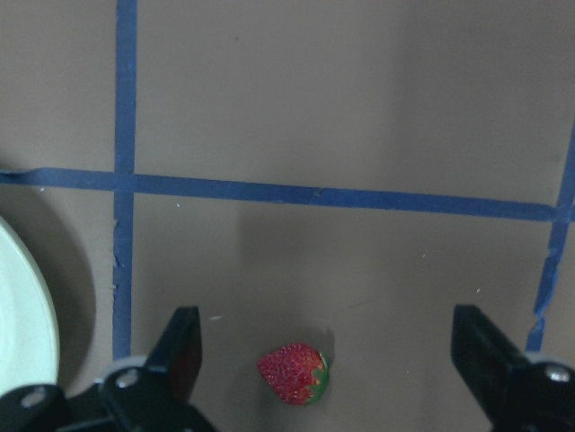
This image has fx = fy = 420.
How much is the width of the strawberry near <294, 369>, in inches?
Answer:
about 1.3 in
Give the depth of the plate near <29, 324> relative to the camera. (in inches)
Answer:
about 8.3 in
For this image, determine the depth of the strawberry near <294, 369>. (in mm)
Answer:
about 231 mm
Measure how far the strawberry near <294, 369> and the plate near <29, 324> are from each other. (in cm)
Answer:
about 13.8 cm
